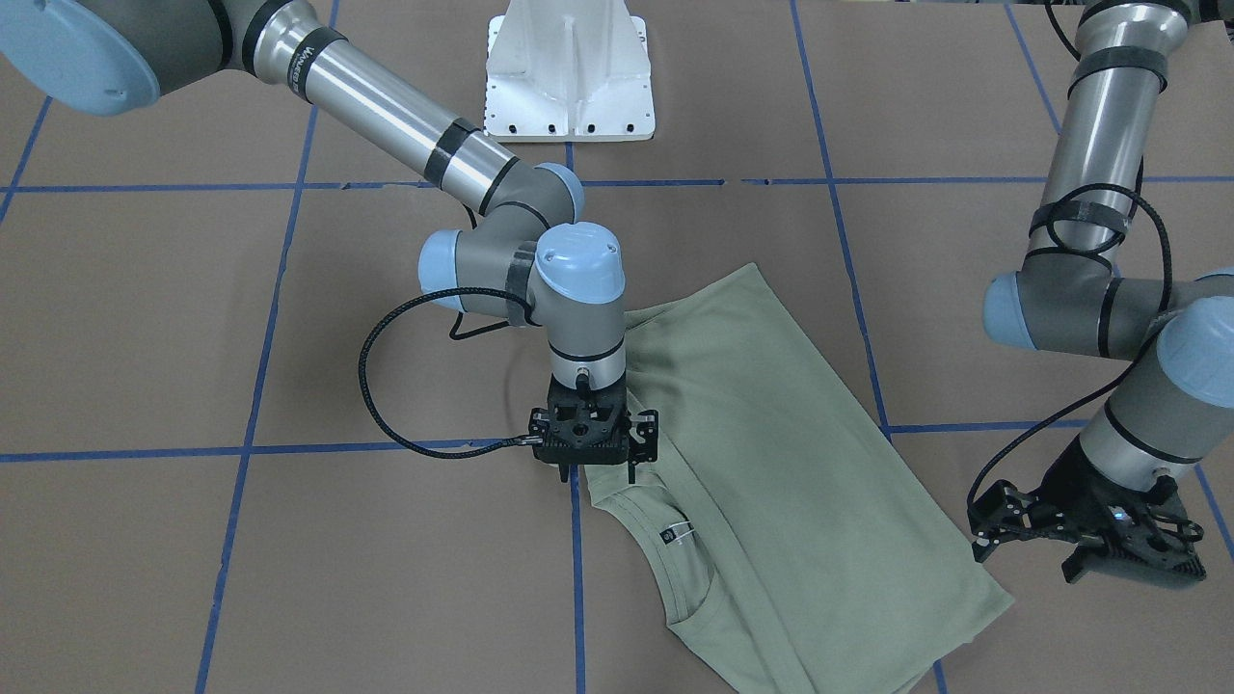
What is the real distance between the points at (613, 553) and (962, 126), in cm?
87.9
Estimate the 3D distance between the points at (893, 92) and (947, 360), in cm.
49.2
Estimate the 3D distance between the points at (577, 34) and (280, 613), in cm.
82.1
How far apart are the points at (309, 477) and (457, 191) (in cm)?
39.3
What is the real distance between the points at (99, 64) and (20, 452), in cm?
52.7
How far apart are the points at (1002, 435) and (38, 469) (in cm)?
118.5
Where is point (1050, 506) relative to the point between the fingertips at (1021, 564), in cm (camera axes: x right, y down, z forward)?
-2.0, -7.6, -7.6
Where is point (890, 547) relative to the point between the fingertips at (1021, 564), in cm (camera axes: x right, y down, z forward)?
-9.2, 1.2, 10.1
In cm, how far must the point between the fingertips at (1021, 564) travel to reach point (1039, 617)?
15.2
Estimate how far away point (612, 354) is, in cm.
63.2
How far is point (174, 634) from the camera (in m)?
0.723
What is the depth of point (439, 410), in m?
0.842
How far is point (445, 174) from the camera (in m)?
0.695
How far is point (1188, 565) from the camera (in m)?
0.498
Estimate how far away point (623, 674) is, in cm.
72.5
